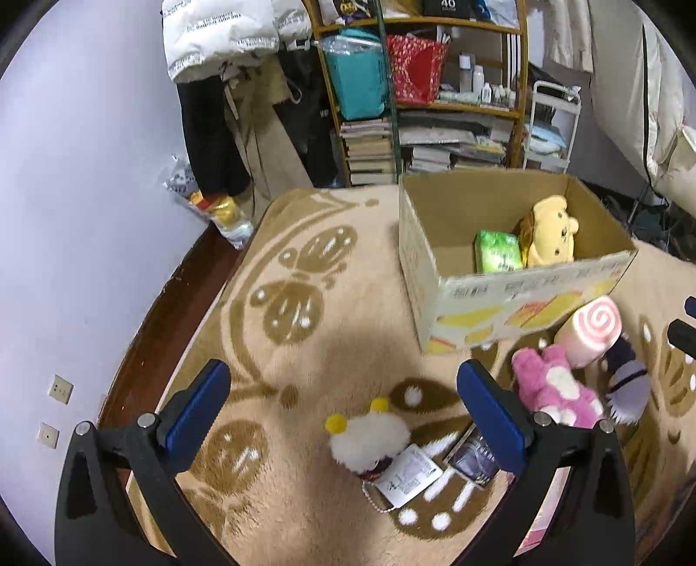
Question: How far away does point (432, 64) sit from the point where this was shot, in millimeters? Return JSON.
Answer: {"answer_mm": 608}

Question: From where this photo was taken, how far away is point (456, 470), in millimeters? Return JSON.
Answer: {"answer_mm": 167}

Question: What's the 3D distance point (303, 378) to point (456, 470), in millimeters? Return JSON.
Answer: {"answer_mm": 171}

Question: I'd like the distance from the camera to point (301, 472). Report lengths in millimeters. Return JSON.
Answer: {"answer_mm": 193}

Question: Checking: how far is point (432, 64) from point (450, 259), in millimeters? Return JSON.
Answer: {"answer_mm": 751}

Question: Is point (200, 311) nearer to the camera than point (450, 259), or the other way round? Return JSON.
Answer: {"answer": "point (450, 259)"}

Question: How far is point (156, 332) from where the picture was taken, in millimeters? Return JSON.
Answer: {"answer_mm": 892}

